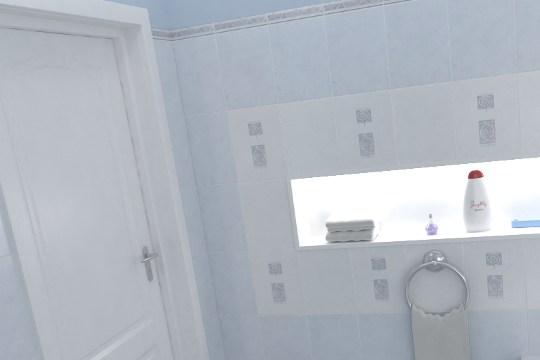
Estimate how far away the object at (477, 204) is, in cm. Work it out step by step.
Edge pixels: (477, 169), (477, 232)
True size ≈ 27.6 cm
Size in pixels = 232 − 169 = 63 px
Focal length ≈ 620 px
Depth = focal length × true size ÷ size in pixels = 620 × 27.6 ÷ 63 = 271.6 cm
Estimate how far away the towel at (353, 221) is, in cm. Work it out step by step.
Edge pixels: (325, 222), (380, 220)
True size ≈ 25.7 cm
Size in pixels = √((380 − 325)² + (222 − 220)²) = 55 px
Depth = focal length × true size ÷ size in pixels = 620 × 25.7 ÷ 55 = 289.7 cm
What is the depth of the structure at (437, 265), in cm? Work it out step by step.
Edge pixels: (404, 287), (468, 287)
True size ≈ 28.7 cm
Size in pixels = 468 − 404 = 64 px
Depth = focal length × true size ÷ size in pixels = 620 × 28.7 ÷ 64 = 278.0 cm
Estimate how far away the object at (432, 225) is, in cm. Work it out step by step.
Edge pixels: (432, 213), (427, 233)
True size ≈ 9.2 cm
Size in pixels = √((432 − 427)² + (233 − 213)²) = 21 px
Depth = focal length × true size ÷ size in pixels = 620 × 9.2 ÷ 21 = 271.6 cm
